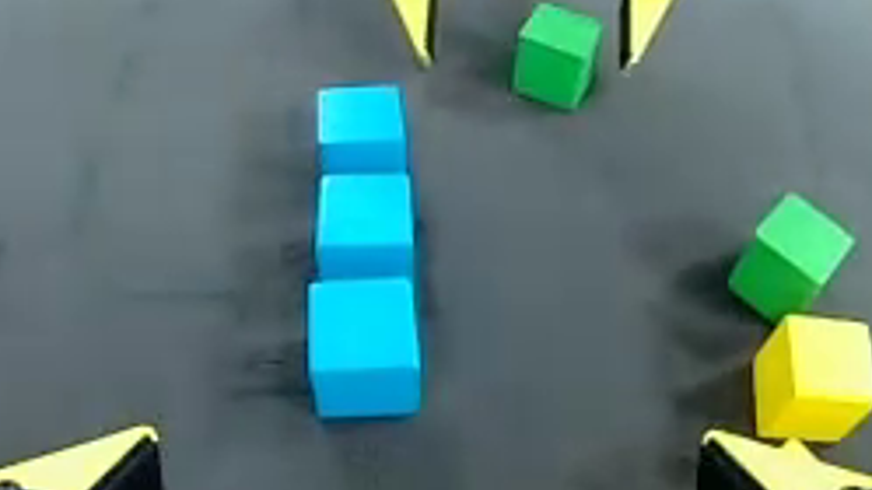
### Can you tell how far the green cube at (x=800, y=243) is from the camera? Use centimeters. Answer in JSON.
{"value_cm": 22.6}

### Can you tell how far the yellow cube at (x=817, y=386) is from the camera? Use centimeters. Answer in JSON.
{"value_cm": 18.8}

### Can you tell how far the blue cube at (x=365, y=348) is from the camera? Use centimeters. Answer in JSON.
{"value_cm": 19.8}

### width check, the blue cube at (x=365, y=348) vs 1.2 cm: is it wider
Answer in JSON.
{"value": true}

